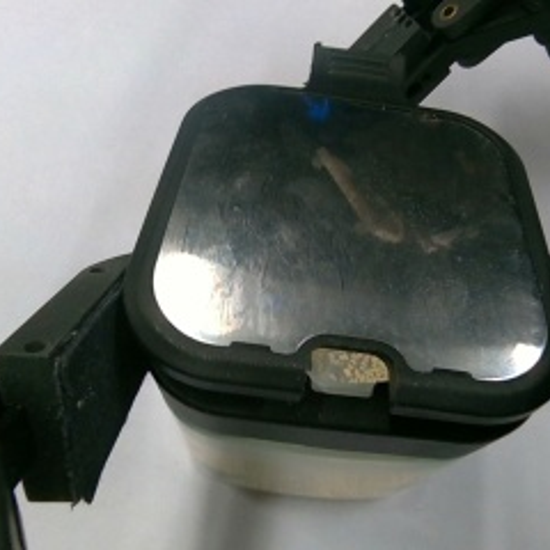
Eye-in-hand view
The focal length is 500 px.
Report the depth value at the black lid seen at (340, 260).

roughly 8.3 centimetres

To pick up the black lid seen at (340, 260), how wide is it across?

roughly 6.9 centimetres

